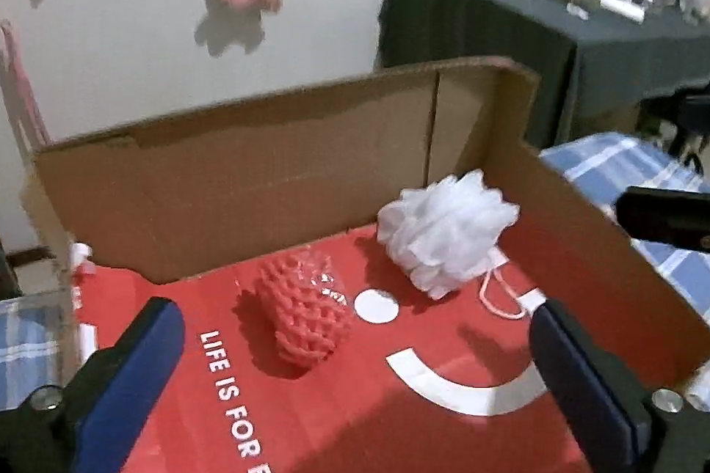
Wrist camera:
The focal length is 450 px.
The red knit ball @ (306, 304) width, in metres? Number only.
0.047
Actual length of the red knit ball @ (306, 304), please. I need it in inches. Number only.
2.7
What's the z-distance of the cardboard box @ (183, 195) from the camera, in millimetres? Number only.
287
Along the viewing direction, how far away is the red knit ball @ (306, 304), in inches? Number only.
10.2
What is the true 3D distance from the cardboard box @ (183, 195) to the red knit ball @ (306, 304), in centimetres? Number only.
10.9
